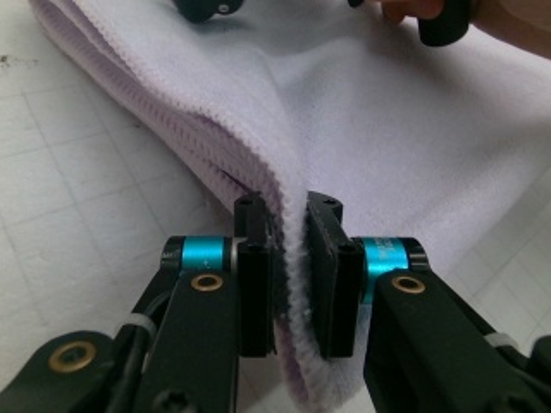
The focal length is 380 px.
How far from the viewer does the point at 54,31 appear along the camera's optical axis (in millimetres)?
131

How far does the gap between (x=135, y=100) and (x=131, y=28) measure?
0.021 meters

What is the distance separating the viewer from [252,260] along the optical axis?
74 mm

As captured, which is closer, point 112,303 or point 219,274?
point 219,274

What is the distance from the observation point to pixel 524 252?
0.185 metres

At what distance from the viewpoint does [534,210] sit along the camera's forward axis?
0.681 ft

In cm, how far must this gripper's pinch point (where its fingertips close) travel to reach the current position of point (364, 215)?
4.3

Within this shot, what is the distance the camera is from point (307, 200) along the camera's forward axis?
0.097m

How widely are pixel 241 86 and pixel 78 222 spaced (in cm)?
7.0

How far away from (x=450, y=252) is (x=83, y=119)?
0.150 metres

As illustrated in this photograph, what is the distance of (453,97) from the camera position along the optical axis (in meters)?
0.220

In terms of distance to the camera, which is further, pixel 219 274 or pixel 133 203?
pixel 133 203

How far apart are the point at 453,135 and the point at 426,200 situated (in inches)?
2.20

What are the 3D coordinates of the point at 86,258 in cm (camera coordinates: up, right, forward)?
(-1.5, -5.4, 10.4)

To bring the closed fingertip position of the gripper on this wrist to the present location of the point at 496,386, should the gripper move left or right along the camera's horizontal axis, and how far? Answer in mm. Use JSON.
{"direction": "right", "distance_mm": 28}

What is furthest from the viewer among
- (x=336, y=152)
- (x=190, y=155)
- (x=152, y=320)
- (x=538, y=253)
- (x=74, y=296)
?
(x=538, y=253)

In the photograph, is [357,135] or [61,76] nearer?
[61,76]

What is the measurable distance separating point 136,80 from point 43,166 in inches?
1.66

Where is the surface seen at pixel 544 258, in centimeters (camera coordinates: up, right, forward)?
(-2.5, 12.9, 18.9)

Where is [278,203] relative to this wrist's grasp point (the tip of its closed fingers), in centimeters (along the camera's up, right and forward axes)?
(0.8, -0.1, -2.0)

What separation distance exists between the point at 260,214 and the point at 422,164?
0.121m

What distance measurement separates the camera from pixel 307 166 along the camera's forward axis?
0.459 feet

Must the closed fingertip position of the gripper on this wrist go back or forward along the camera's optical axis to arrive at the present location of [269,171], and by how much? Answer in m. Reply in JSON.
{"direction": "back", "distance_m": 0.019}

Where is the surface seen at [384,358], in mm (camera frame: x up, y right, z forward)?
(-28, 20, 71)

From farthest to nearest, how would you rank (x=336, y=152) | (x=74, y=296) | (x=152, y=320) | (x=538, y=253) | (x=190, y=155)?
(x=538, y=253) → (x=336, y=152) → (x=190, y=155) → (x=74, y=296) → (x=152, y=320)

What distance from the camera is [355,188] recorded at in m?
0.150

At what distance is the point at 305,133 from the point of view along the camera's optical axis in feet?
0.496
